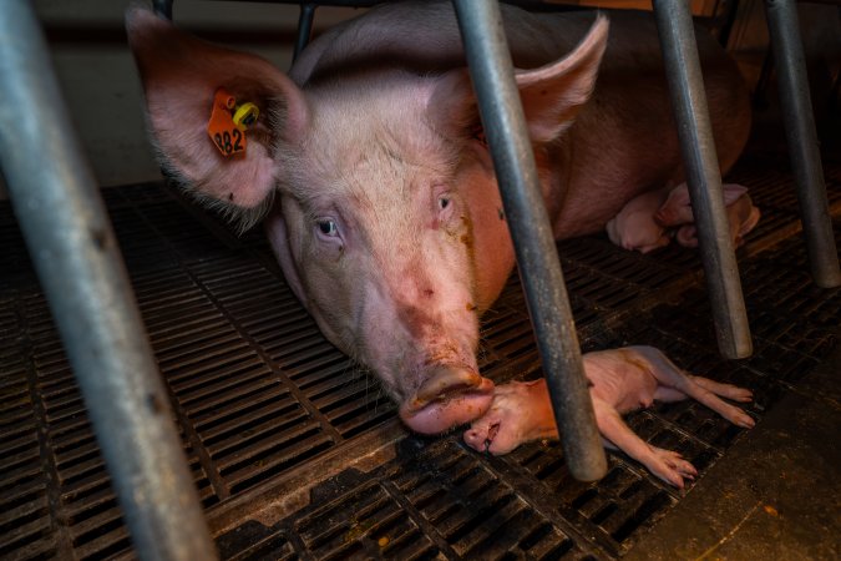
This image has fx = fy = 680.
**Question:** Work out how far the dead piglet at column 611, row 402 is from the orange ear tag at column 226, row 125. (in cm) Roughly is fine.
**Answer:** Approximately 40 cm.

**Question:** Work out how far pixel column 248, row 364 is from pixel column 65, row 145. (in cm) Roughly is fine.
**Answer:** Approximately 44 cm.

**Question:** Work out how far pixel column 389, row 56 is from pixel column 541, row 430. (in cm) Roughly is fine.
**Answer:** Approximately 42 cm.

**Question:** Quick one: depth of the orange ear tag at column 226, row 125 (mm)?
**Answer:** Approximately 577 mm.

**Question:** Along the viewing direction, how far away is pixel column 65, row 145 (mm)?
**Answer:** Approximately 283 mm.

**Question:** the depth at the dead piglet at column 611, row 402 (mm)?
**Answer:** Approximately 572 mm.

